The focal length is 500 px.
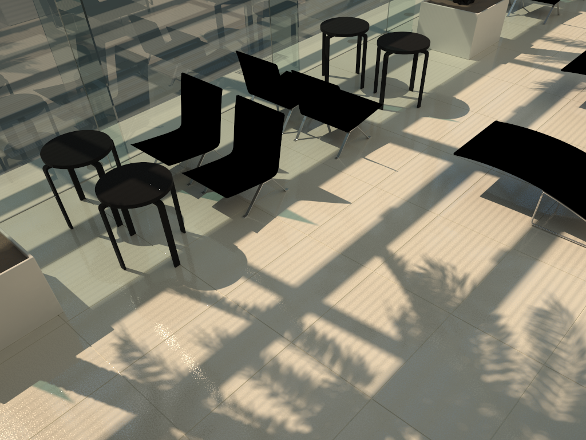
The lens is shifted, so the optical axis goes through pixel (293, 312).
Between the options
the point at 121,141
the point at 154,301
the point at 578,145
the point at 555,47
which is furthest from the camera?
the point at 555,47

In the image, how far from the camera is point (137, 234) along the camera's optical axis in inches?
203

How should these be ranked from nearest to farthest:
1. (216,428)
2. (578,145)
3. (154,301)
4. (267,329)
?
(216,428), (267,329), (154,301), (578,145)

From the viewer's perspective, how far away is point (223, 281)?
4.65 metres

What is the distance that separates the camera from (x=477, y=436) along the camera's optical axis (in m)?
3.50

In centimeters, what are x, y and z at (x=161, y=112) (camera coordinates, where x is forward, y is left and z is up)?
(619, 164, 248)

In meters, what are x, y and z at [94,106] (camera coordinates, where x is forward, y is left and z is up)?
(5.45, 2.17, 2.25)

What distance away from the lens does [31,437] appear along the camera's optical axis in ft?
11.9

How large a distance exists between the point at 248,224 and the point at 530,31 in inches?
271

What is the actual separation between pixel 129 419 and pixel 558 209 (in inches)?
183

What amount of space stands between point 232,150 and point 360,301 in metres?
2.50

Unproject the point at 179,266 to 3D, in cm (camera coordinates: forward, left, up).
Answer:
(481, 110, 45)

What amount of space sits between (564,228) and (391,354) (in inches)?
97.3

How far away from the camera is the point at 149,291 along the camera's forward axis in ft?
15.1

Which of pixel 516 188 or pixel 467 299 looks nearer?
pixel 467 299

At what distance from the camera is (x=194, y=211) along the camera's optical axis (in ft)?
17.8

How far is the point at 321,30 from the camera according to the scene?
6878 mm

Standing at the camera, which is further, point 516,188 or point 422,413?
point 516,188

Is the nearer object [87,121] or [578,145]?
[87,121]

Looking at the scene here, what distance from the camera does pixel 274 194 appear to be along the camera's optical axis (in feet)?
18.3

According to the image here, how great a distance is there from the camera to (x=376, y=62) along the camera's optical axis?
6.86 meters

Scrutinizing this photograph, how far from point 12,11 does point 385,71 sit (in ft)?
13.9

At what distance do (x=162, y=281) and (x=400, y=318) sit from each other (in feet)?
7.26
